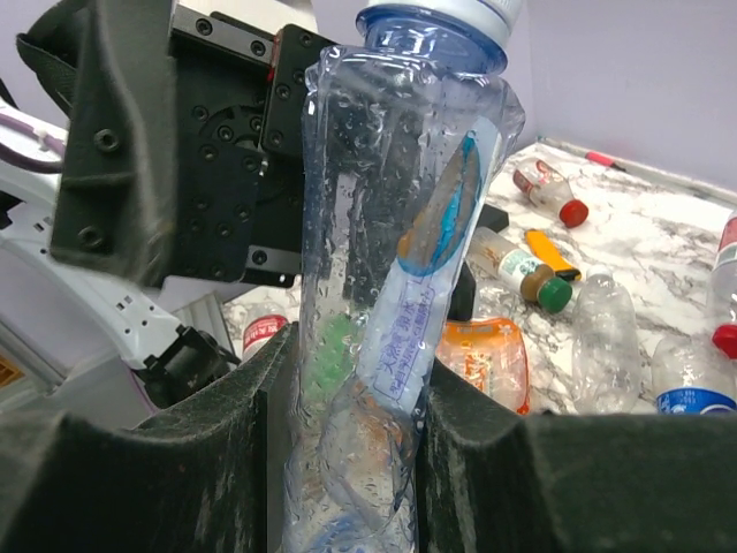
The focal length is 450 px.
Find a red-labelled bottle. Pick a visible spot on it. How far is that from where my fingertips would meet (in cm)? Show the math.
Where the fingertips would meet: at (354, 339), depth ≈ 14.9 cm
Red-labelled bottle: at (541, 183), depth ≈ 72.4 cm
Forward = object depth - fingertip depth = 72.4 - 14.9 = 57.5 cm
Right of the fingertips ≈ 27.9 cm
Down from the fingertips ≈ -17.4 cm
Straight-line distance = sqrt(forward^2 + right^2 + down^2) = sqrt(57.5^2 + 27.9^2 + (-17.4)^2) = 66.2 cm
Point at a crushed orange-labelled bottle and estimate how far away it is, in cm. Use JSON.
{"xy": [485, 351], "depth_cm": 49.8}
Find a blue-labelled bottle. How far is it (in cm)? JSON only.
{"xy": [412, 123], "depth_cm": 8.8}
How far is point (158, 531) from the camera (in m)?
0.05
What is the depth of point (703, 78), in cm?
62.6
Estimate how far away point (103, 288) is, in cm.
47.0
